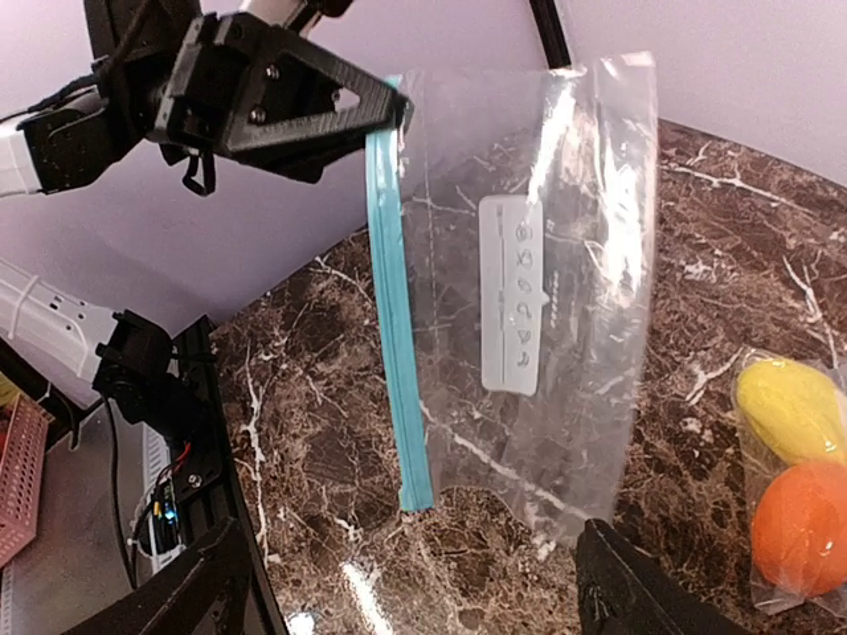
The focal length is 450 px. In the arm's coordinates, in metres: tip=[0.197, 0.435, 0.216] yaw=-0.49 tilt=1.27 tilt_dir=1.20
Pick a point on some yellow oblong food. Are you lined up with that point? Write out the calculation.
Yellow oblong food: at (789, 402)
Where the gripper would land, going straight down: (533, 628)
Offset right in the picture ≈ 0.184 m
Offset up in the picture ≈ 0.080 m
Picture right, in the arm's axes = (cos(yaw), sin(yaw)) = (cos(-0.49), sin(-0.49)) = (0.882, -0.471)
Picture up, in the arm's axes = (-sin(yaw), cos(yaw)) = (0.471, 0.882)
Move = offset right · picture right + offset up · picture up = 0.184 · (0.882, -0.471) + 0.080 · (0.471, 0.882) = (0.200, -0.016) m
New position = tip + move = (0.197, 0.435) + (0.200, -0.016) = (0.397, 0.419) m
Length of the move = √(0.200² + (-0.016)²) = 0.201 m
Lined up (within 0.02 m)? 0.201 ≥ 0.02, so no
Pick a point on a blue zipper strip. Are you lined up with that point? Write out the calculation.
Blue zipper strip: at (380, 148)
Where the gripper would land, going straight down: (533, 628)
Offset right in the picture ≈ 0.000 m
Offset up in the picture ≈ 0.134 m
Picture right, in the arm's axes = (cos(yaw), sin(yaw)) = (cos(-0.49), sin(-0.49)) = (0.882, -0.471)
Picture up, in the arm's axes = (-sin(yaw), cos(yaw)) = (0.471, 0.882)
Move = offset right · picture right + offset up · picture up = 0.000 · (0.882, -0.471) + 0.134 · (0.471, 0.882) = (0.063, 0.118) m
New position = tip + move = (0.197, 0.435) + (0.063, 0.118) = (0.260, 0.553) m
Length of the move = √(0.063² + 0.118²) = 0.134 m
Lined up (within 0.02 m)? 0.134 ≥ 0.02, so no
